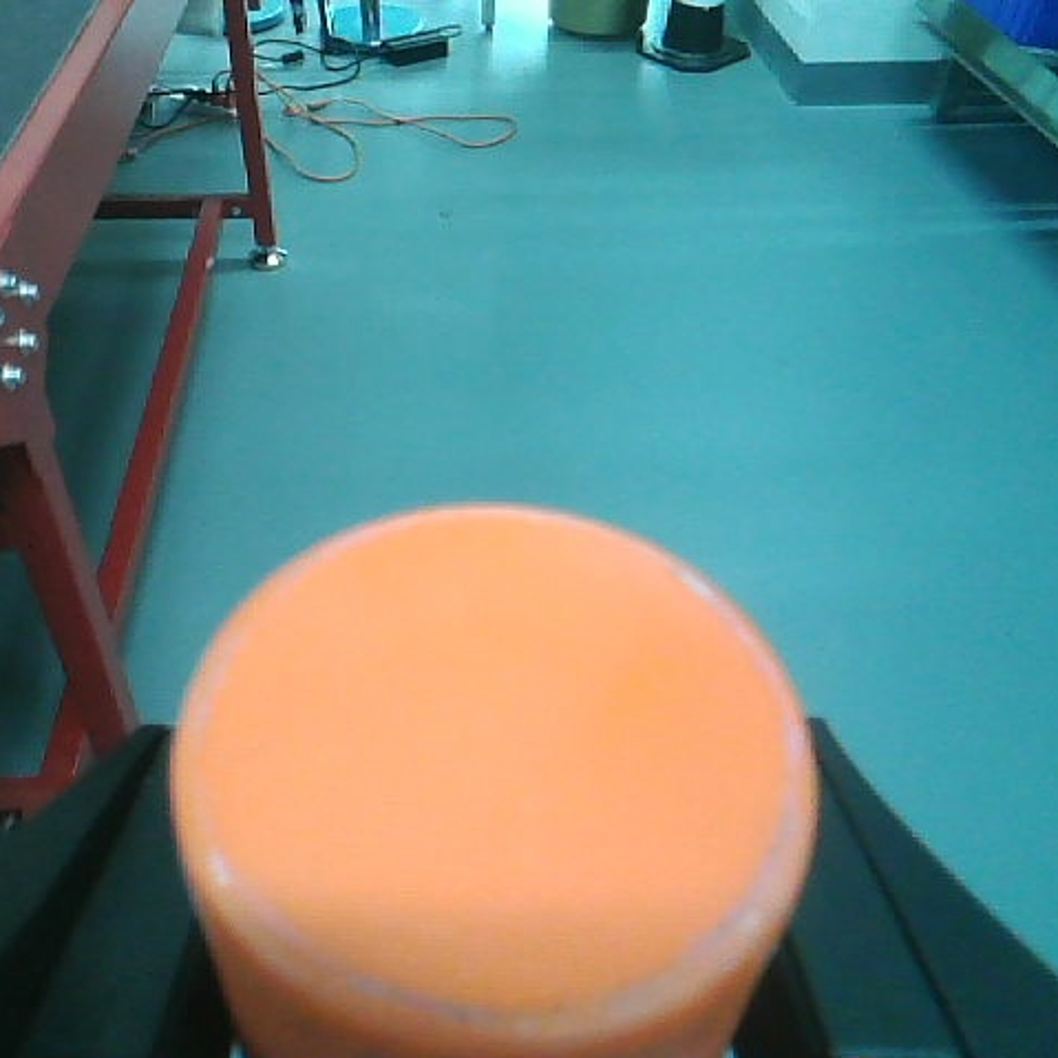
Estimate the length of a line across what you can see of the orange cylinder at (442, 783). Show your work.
Actual size ≈ 4.9 cm
Opposite edges: (171, 783), (818, 783)
Size in pixels = 818 − 171 = 647 px
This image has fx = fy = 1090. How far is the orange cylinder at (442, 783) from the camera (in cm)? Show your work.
Depth = focal length × actual size ÷ size in pixels = 1090 × 4.9 ÷ 647 = 8.3 cm
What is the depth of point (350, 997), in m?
0.07
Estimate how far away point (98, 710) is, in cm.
106.6
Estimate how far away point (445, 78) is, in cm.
288.7
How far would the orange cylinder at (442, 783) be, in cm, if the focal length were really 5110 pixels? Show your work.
Depth = focal length × actual size ÷ size in pixels = 5110 × 4.9 ÷ 647 = 38.7 cm
